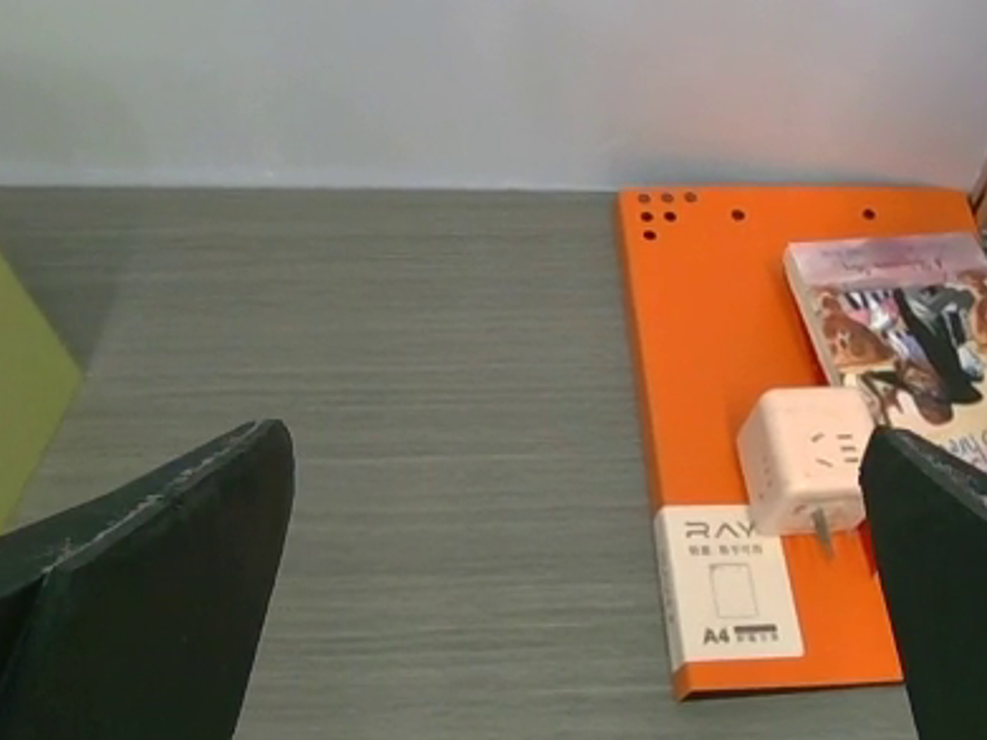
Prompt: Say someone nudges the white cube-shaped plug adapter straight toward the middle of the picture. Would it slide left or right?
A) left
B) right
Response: A)

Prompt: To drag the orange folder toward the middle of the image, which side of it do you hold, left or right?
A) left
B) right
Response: A)

